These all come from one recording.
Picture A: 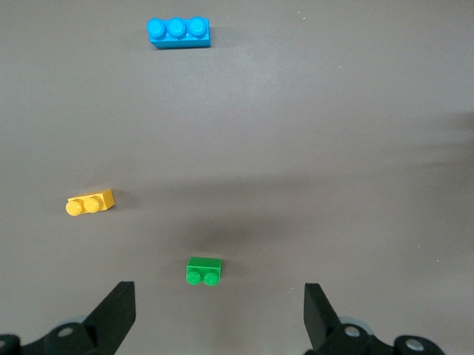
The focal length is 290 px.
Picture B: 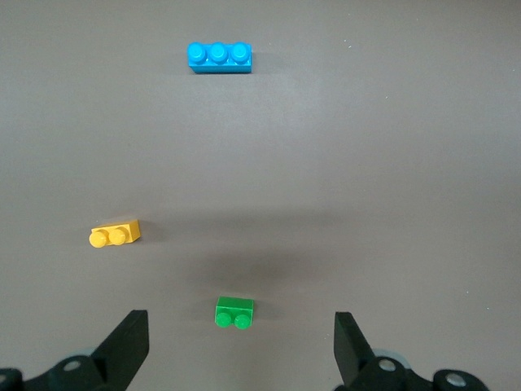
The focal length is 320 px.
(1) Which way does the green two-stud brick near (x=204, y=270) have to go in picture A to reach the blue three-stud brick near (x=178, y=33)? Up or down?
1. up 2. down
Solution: 1
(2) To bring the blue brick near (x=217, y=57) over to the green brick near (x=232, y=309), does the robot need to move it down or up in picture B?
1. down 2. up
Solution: 1
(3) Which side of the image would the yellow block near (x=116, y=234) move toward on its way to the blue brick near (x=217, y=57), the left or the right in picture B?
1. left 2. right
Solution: 2
